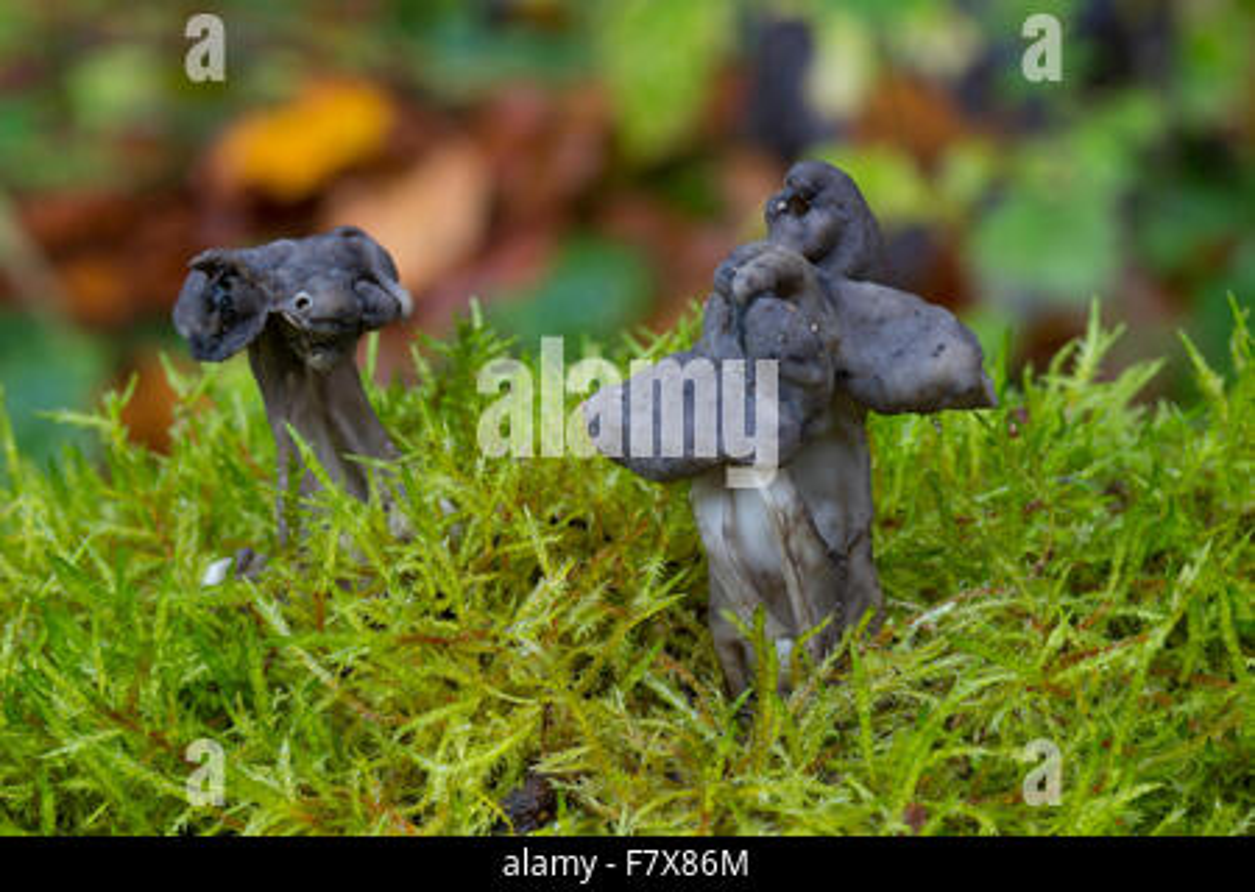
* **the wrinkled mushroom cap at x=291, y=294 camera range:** 22cm
